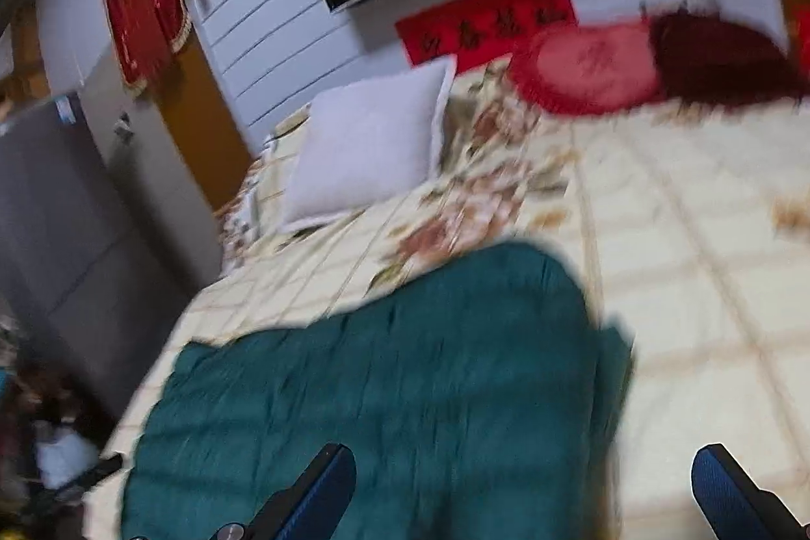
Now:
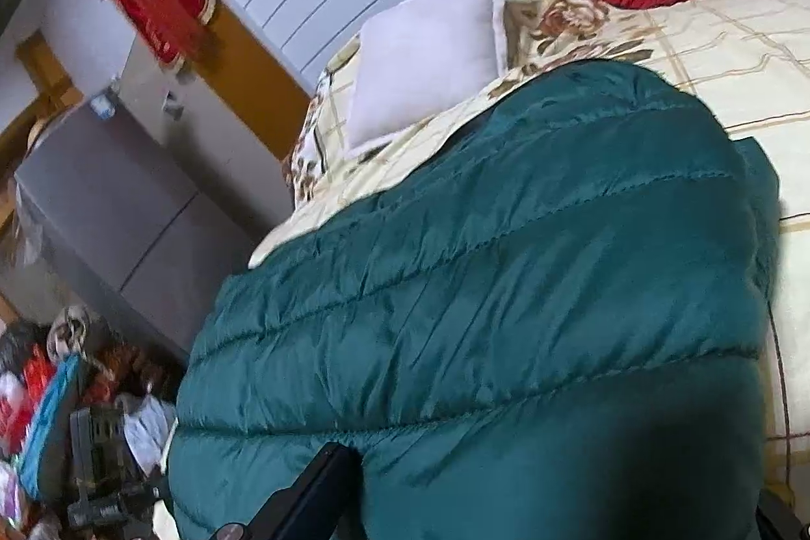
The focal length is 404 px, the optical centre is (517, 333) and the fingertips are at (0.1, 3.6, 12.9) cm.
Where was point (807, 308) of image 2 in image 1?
[639, 428]
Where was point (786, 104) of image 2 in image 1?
[661, 260]
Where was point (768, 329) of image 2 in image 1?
[608, 448]
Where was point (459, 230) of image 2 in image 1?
[392, 393]
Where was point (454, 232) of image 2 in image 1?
[388, 392]
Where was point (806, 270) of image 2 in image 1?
[643, 402]
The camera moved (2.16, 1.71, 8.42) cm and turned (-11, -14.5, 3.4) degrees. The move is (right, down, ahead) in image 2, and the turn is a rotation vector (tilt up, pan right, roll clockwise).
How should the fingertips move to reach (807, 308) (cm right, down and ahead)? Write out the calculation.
Same point in image 1: (639, 428)
Lens distortion: too large to triangulate
Depth ~ 11.7 cm
Right of the camera ~ 10.4 cm
Down from the camera ~ -0.9 cm
Offset = (right, down, depth) - fingertips = (10.4, -0.9, 11.7) - (0.1, 3.6, 12.9) = (10.3, -4.5, -1.2) cm
Is that point where the fingertips would close? no
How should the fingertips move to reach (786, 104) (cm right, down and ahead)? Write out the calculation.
Same point in image 1: (661, 260)
Lens distortion: too large to triangulate
Depth ~ 18.3 cm
Right of the camera ~ 17.2 cm
Down from the camera ~ -14.7 cm
Offset = (right, down, depth) - fingertips = (17.2, -14.7, 18.3) - (0.1, 3.6, 12.9) = (17.1, -18.3, 5.4) cm
Is that point where the fingertips would close? no
